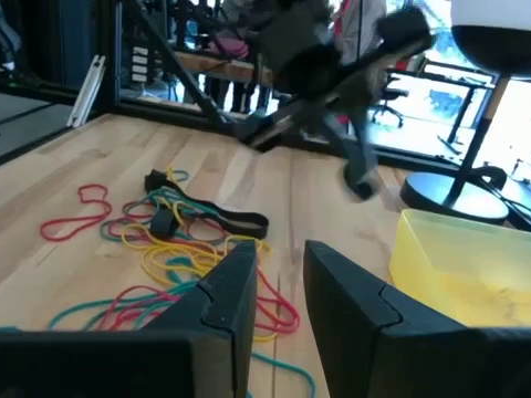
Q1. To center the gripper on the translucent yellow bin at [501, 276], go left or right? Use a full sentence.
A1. To center on the translucent yellow bin, the arm must translate right.

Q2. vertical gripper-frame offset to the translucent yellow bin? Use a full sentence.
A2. Relative to where the jaws point in the wrist view, the translucent yellow bin is 168 mm down.

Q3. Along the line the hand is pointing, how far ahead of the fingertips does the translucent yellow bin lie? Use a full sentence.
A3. The axial distance from the jaws to the translucent yellow bin is 247 mm.

